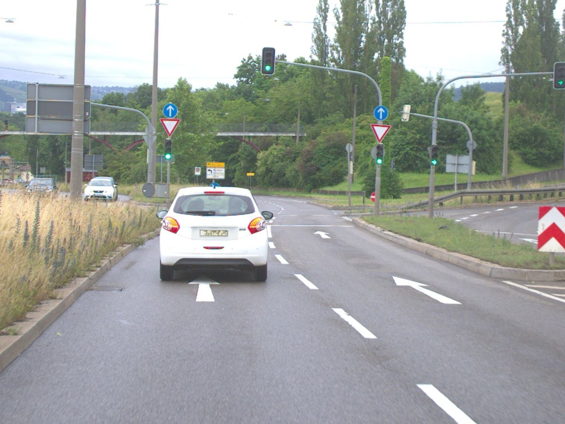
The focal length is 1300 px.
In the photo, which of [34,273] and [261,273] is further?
[261,273]

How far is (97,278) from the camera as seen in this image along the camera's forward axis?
1839 cm

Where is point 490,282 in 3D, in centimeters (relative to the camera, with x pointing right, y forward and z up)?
(328, 2055, -111)

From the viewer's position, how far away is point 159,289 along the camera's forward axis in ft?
58.9

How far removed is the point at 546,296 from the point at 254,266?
171 inches

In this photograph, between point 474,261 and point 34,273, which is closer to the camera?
point 34,273

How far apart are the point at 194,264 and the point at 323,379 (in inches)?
355

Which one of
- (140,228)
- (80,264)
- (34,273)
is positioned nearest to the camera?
(34,273)

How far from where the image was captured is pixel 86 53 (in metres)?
40.3

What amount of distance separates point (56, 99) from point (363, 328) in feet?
93.7

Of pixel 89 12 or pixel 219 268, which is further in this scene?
pixel 89 12

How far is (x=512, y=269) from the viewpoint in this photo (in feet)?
70.2

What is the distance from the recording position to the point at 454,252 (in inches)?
1043

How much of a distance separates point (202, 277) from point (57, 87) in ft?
71.8

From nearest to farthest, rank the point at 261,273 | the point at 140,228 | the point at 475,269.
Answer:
the point at 261,273 < the point at 475,269 < the point at 140,228

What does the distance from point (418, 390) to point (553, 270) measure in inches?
475

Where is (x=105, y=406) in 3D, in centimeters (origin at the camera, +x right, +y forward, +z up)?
(-119, 869, -130)

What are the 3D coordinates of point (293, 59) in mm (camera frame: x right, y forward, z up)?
(434, 50817, 5929)

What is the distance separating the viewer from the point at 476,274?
22.0 m

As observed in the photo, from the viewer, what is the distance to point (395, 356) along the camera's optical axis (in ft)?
38.3

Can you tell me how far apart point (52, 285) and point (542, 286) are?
8056 mm

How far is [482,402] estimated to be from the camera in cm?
929

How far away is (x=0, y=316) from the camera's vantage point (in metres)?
10.4
